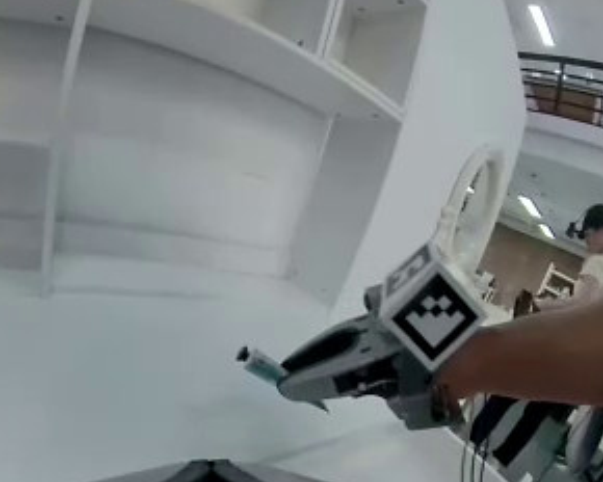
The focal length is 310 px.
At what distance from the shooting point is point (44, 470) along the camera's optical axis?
0.152 meters

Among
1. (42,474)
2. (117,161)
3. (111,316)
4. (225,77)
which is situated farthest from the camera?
(225,77)

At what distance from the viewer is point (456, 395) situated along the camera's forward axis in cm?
28.1

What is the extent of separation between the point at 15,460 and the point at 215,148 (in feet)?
2.463

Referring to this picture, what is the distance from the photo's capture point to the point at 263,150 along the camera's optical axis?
860 mm

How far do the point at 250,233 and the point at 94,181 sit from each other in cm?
44.7

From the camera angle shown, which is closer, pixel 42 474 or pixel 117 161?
pixel 42 474

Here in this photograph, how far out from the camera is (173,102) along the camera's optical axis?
676 mm

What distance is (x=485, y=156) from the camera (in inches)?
66.42

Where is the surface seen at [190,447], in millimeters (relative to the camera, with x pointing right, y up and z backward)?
(-100, -201, -249)

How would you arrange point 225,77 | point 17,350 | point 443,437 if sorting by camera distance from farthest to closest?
point 225,77, point 443,437, point 17,350

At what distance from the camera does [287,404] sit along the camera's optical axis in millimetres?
383

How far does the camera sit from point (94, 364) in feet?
0.987

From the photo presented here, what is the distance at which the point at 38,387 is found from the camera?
226 millimetres

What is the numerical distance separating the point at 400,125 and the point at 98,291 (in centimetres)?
78.3

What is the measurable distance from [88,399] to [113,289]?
0.295 meters

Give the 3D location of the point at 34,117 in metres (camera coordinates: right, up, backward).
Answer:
(-0.510, 0.285, -0.486)

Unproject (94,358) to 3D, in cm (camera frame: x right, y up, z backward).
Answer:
(-25.1, -14.1, -31.1)

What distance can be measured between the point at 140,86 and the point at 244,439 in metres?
0.711

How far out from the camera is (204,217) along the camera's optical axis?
0.802 meters

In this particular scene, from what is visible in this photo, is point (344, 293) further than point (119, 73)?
Yes

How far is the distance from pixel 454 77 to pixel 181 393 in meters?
1.595

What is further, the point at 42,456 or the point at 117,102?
the point at 117,102
